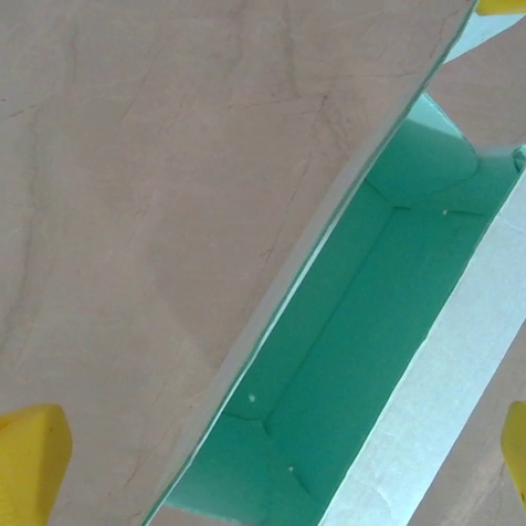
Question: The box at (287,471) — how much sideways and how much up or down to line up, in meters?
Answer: right by 0.00 meters, down by 0.09 meters

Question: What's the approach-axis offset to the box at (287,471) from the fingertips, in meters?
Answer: 0.06 meters

